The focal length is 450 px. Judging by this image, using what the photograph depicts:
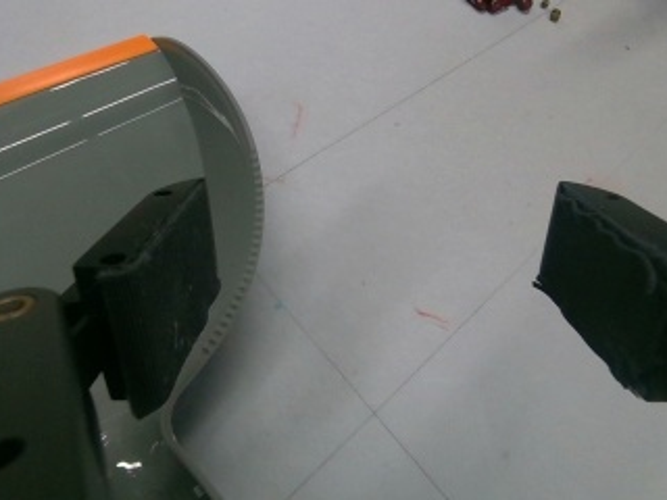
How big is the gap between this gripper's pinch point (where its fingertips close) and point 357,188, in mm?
84

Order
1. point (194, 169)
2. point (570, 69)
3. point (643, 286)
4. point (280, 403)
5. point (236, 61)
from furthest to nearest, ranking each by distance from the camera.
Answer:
point (570, 69) > point (236, 61) > point (194, 169) > point (280, 403) > point (643, 286)

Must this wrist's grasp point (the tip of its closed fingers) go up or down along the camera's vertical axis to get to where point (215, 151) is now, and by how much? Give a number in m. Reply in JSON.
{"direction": "up", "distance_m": 0.036}

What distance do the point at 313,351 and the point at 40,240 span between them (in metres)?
0.102

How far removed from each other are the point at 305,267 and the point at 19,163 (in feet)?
0.369

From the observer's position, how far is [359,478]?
0.144 meters

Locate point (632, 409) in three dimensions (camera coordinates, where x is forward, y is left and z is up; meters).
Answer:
(0.166, -0.114, -0.061)

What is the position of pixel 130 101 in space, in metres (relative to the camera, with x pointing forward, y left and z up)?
(0.190, 0.084, 0.062)

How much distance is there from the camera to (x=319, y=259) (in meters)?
0.174

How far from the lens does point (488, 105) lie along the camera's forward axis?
220 mm

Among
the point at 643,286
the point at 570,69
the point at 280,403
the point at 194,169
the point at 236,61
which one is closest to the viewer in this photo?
the point at 643,286

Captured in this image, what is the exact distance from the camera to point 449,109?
0.706ft

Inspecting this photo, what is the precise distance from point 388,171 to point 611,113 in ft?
0.440

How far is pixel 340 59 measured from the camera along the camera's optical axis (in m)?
0.218

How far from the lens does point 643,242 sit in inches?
3.02

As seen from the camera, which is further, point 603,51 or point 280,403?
point 603,51

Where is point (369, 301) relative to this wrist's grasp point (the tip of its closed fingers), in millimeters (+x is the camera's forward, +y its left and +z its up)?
(62, -4, -24)

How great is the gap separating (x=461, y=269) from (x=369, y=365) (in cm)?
5.5

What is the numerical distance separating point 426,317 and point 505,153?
0.306ft

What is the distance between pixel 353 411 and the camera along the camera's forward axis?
15.2 cm

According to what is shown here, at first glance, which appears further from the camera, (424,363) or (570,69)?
(570,69)

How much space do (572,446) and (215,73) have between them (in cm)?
20.3

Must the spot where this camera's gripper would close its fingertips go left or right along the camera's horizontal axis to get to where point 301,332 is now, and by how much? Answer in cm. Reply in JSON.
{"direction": "left", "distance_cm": 2.1}

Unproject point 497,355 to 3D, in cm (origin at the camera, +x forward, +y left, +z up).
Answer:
(16.7, -6.1, -4.0)

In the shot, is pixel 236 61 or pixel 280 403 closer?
pixel 280 403

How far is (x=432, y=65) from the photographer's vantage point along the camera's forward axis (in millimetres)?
226

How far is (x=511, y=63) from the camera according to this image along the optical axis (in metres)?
0.235
